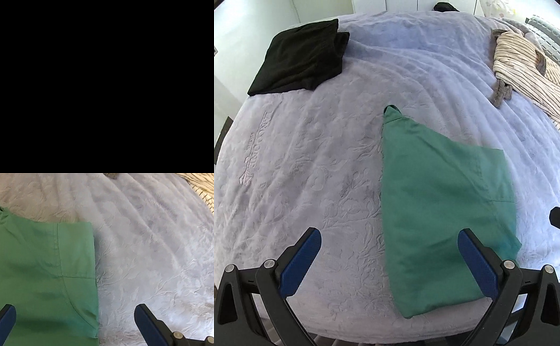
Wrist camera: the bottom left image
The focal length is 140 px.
The camera sees the folded green cotton garment at [39, 283] at a depth of 23.5 centimeters.
The depth of the pale lilac embossed bedspread at [158, 251] is 32.7 centimeters.
Seen from the camera, the spot at pixel [104, 258] lies at a depth of 30.0 centimeters.
The camera is separated from the spot at pixel [121, 284] by 28.8 centimeters.
Of the two, the spot at pixel [52, 198] and the spot at pixel [120, 333], the one nearest the camera is the spot at pixel [120, 333].
Measured point to point, the spot at pixel [5, 187] and the folded green cotton garment at [39, 283] are 34.4 centimeters apart.
